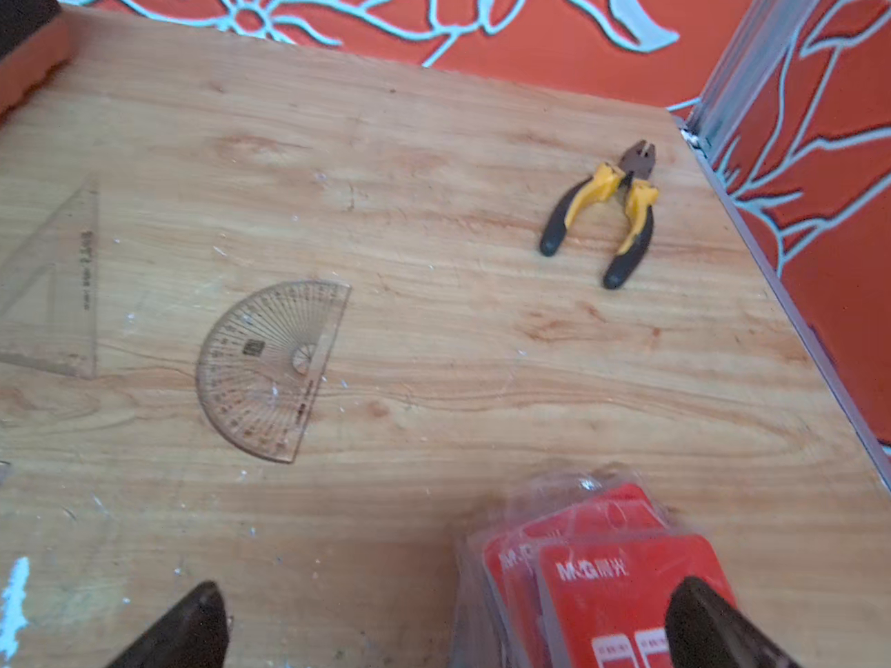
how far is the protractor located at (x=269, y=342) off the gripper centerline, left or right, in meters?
About 0.089m to the left.
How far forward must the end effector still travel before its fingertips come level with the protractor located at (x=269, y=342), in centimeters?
About 13.7cm.
